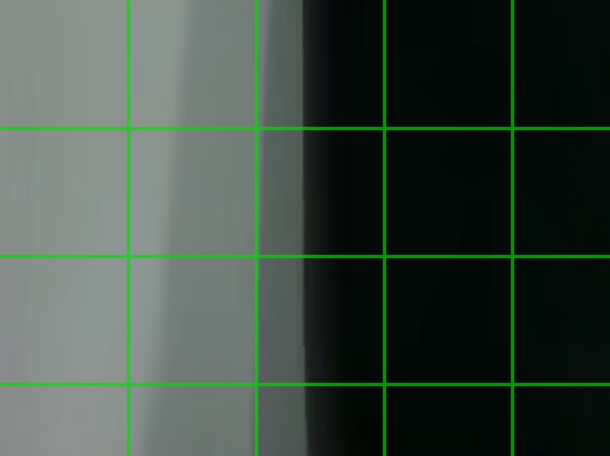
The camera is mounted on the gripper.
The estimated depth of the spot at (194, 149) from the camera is 19.8cm.
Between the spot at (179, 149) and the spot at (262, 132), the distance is 2.5cm.
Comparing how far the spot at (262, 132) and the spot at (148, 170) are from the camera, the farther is the spot at (262, 132).
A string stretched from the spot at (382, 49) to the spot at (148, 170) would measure 5.9cm.
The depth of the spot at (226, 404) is 19.4cm.
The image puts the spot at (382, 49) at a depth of 22.9cm.
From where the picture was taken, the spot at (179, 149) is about 19.4cm away.
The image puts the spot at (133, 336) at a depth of 17.7cm.
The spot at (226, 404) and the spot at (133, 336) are 2.2cm apart.
